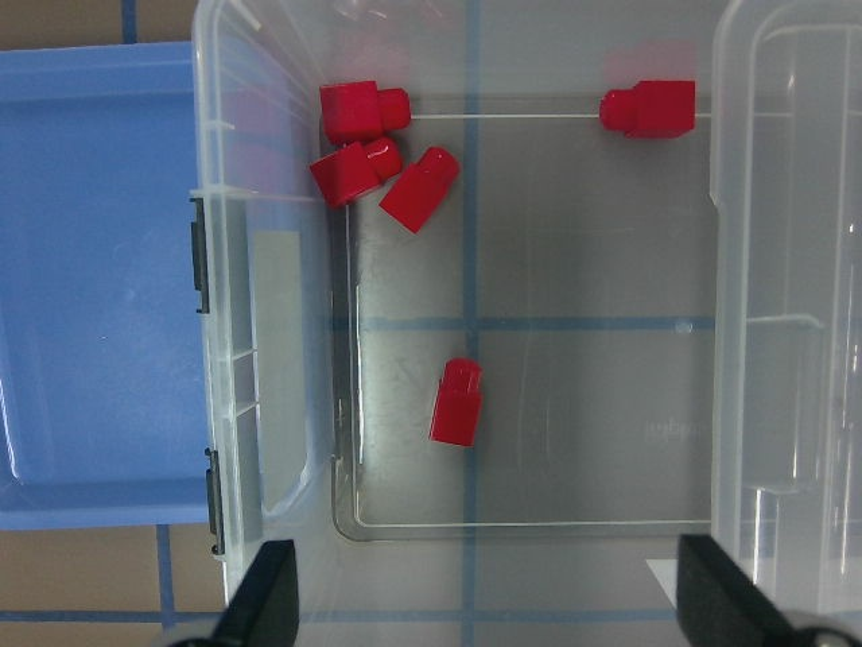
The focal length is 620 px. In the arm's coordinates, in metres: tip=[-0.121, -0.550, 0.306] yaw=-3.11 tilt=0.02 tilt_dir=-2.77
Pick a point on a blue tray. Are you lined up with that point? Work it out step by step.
Blue tray: pixel (103, 421)
Going straight down, the gripper lands at: (447, 360)
Offset right in the image ≈ -0.259 m
Offset up in the image ≈ -0.042 m
Image right, in the arm's axes = (cos(yaw), sin(yaw)) = (cos(-3.11), sin(-3.11)) = (-1.000, -0.032)
Image up, in the arm's axes = (-sin(yaw), cos(yaw)) = (0.032, -1.000)
Move = offset right × image right + offset up × image up = -0.259 × (-1.000, -0.032) + (-0.042) × (0.032, -1.000) = (0.258, 0.050) m
New position = tip + move = (-0.121, -0.550) + (0.258, 0.050) = (0.137, -0.500) m
Distance to move = √(0.258² + 0.050²) = 0.263 m
Lined up (within 0.02 m)? 0.263 ≥ 0.02, so no
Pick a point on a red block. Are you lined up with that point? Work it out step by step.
Red block: pixel (656, 108)
Going straight down, the gripper lands at: (447, 360)
Offset right in the image ≈ 0.138 m
Offset up in the image ≈ 0.170 m
Image right, in the arm's axes = (cos(yaw), sin(yaw)) = (cos(-3.11), sin(-3.11)) = (-1.000, -0.032)
Image up, in the arm's axes = (-sin(yaw), cos(yaw)) = (0.032, -1.000)
Move = offset right × image right + offset up × image up = 0.138 × (-1.000, -0.032) + 0.170 × (0.032, -1.000) = (-0.133, -0.174) m
New position = tip + move = (-0.121, -0.550) + (-0.133, -0.174) = (-0.254, -0.724) m
Distance to move = √((-0.133)² + (-0.174)²) = 0.219 m
Lined up (within 0.02 m)? 0.219 ≥ 0.02, so no
